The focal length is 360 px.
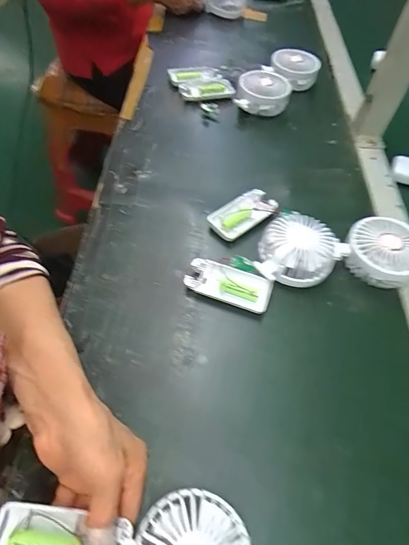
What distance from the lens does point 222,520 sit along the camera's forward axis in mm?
271

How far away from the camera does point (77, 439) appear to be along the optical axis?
25.5 cm

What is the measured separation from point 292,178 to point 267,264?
189 millimetres

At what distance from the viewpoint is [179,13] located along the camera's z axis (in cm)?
74.8

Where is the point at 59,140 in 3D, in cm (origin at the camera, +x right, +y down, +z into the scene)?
(-42.4, -38.6, 104.4)

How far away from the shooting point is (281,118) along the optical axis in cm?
63.0

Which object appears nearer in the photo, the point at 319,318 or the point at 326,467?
the point at 326,467

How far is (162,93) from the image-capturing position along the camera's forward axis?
0.639 meters

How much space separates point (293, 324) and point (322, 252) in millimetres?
92

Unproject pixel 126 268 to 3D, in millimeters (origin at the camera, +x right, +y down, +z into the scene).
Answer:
(-96, -5, 439)

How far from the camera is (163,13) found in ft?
2.509

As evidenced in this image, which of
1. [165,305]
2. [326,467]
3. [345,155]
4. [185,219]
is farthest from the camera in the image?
[345,155]

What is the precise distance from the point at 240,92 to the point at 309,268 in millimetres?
349

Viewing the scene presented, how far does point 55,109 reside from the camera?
966 millimetres

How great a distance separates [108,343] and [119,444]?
12.6 centimetres

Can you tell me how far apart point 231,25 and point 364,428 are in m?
0.827

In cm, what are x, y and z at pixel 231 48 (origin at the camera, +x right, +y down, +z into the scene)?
(5.7, -47.0, 74.7)

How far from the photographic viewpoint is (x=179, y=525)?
0.858 feet

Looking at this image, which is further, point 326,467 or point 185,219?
point 185,219

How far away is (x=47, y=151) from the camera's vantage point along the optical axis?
1083 mm

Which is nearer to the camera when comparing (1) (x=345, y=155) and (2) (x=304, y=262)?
(2) (x=304, y=262)

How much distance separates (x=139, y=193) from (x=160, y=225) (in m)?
0.065

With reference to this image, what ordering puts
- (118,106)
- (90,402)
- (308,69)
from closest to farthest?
(90,402), (308,69), (118,106)
